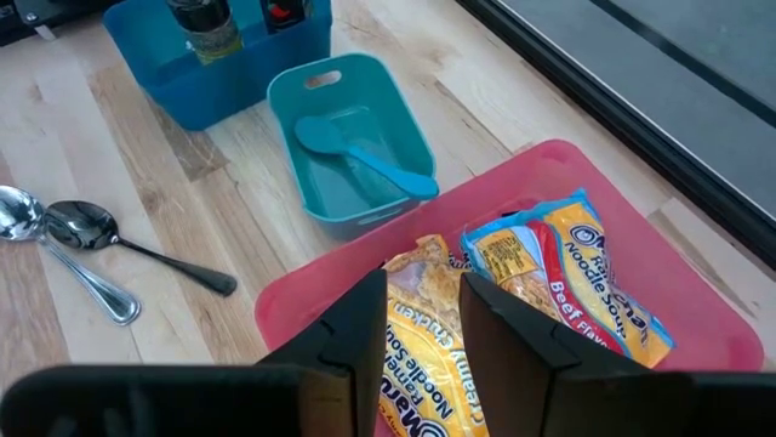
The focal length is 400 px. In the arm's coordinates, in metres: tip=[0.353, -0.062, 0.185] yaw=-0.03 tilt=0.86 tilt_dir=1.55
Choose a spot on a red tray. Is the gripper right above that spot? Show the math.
Red tray: pixel (715, 305)
Spot straight below the gripper: (409, 368)
Gap right in the picture ≈ 0.191 m
Gap up in the picture ≈ 0.034 m
Picture right, in the arm's axes = (cos(yaw), sin(yaw)) = (cos(-0.03), sin(-0.03)) = (1.000, -0.030)
Picture up, in the arm's axes = (-sin(yaw), cos(yaw)) = (0.030, 1.000)
Move = gap right * picture right + gap up * picture up = 0.191 * (1.000, -0.030) + 0.034 * (0.030, 1.000) = (0.192, 0.028) m
Target = tip + move = (0.353, -0.062) + (0.192, 0.028) = (0.545, -0.034) m
Distance to move = sqrt(0.192^2 + 0.028^2) = 0.194 m
Lined up (within 0.02 m)? 0.194 >= 0.02, so no
